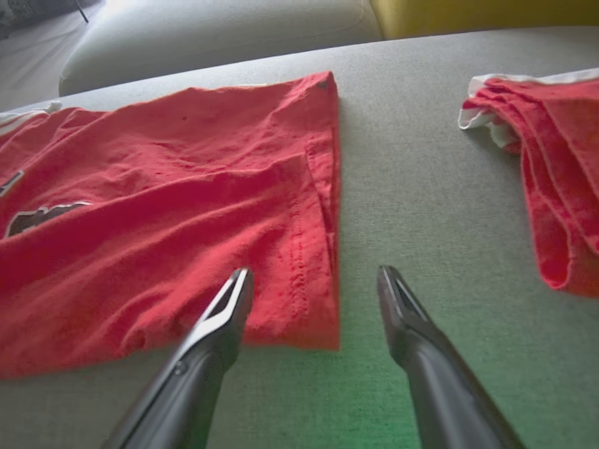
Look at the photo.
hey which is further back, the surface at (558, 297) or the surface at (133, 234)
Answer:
surface at (133, 234)
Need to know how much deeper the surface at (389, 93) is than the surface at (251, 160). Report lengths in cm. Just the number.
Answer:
3.7
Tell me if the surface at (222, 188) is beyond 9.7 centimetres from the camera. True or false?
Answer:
true
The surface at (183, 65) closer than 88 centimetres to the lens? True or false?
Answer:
true
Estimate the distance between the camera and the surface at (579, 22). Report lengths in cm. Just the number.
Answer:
35.8
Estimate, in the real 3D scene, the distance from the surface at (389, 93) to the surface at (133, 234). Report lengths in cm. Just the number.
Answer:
20.6
